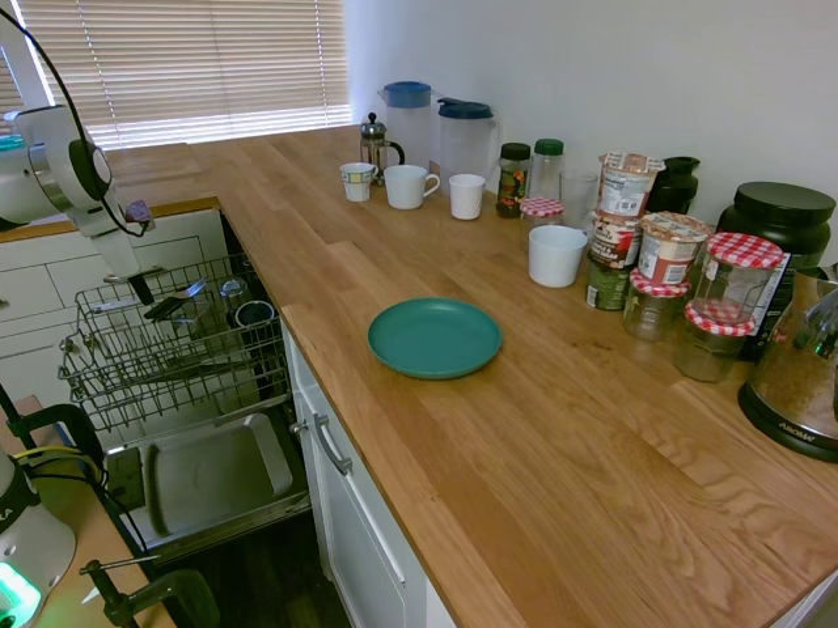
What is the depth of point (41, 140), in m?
0.695
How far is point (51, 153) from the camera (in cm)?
68.3
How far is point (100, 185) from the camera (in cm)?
72.7
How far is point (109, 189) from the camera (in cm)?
81.4
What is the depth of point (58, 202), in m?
0.703
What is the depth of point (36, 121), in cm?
71.2
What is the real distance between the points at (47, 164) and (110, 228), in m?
0.131
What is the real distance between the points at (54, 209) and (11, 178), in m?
0.060
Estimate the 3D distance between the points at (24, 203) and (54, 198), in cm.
3.6
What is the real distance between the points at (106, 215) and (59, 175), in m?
0.108
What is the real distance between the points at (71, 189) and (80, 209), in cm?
10.8
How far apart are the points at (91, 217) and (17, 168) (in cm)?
12.2
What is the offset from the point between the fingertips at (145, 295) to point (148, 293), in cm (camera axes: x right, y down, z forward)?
1.0, -0.2, -1.0
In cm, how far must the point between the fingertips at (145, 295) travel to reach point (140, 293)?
1.9
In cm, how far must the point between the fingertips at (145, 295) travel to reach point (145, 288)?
2.5
